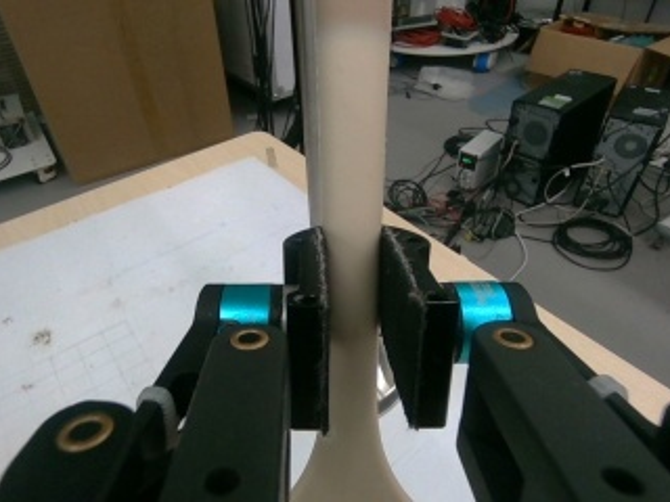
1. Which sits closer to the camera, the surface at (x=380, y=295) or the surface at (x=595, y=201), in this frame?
The surface at (x=380, y=295).
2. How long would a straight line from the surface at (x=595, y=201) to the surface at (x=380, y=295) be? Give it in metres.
Best guess: 1.77 m.
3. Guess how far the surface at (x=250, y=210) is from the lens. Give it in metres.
It's 0.57 m away.
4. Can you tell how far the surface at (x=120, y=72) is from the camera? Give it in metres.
It's about 1.71 m away.
